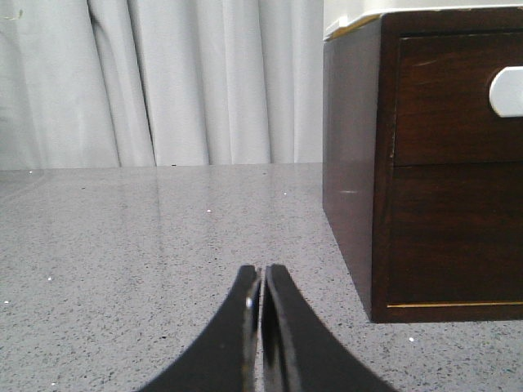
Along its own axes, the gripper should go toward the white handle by 15.1 cm right and 3.6 cm up.
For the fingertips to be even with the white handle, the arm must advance 15.0 cm.
